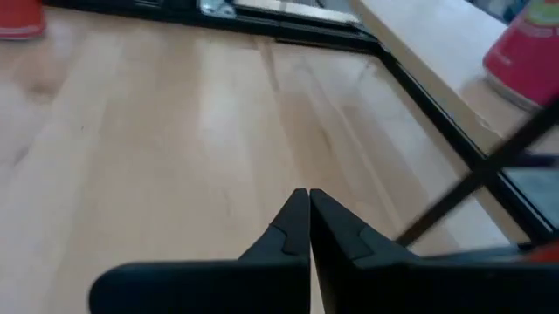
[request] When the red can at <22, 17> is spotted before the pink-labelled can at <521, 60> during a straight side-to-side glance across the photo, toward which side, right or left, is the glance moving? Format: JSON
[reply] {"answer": "right"}
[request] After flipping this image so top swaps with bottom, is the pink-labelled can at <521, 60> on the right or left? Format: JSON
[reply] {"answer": "right"}
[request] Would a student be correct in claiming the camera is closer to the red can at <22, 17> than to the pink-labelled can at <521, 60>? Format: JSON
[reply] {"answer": "no"}
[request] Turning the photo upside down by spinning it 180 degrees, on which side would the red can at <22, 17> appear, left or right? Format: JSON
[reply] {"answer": "right"}
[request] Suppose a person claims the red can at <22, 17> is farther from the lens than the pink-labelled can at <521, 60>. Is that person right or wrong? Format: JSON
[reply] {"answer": "right"}
